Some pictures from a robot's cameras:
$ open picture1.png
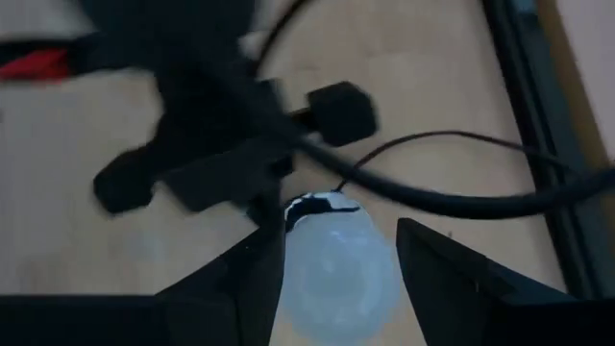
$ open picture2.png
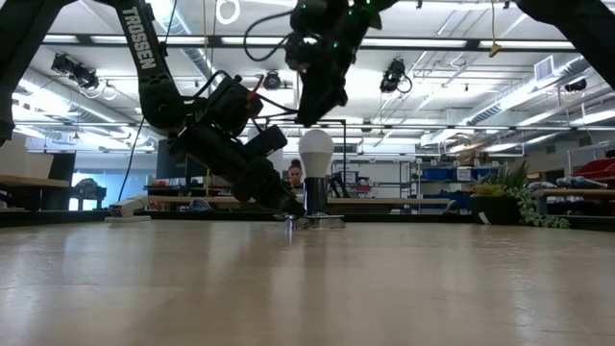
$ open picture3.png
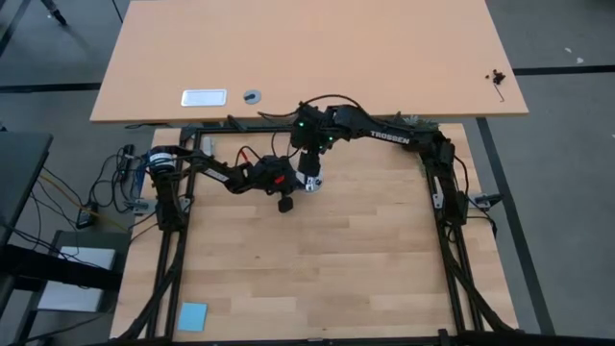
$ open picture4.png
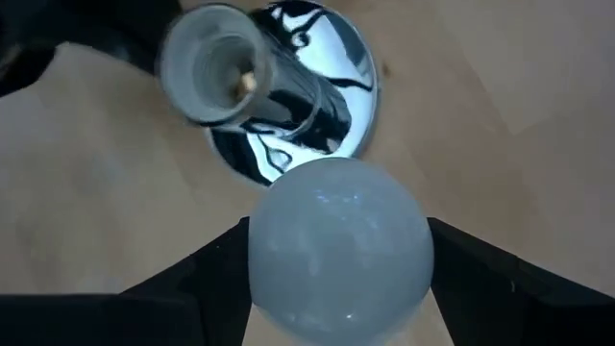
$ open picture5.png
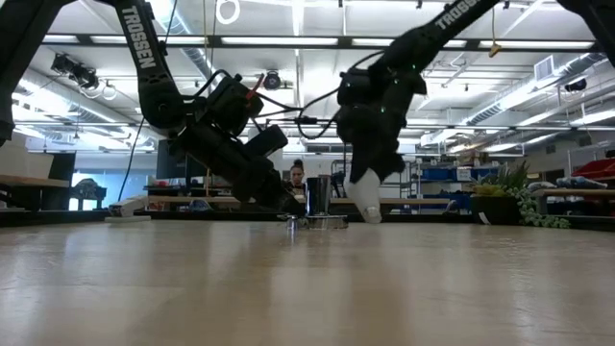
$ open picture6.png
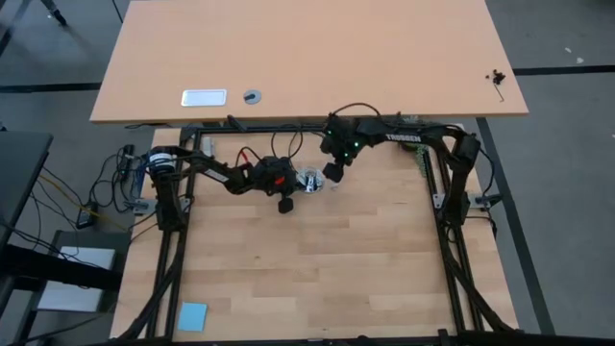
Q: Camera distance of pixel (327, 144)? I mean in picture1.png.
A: Looks like 197 mm.
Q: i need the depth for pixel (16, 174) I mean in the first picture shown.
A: Close to 286 mm.
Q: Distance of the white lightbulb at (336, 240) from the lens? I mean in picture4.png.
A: 83 mm.
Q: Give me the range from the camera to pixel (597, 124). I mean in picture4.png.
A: Pixel (597, 124) sits about 143 mm away.
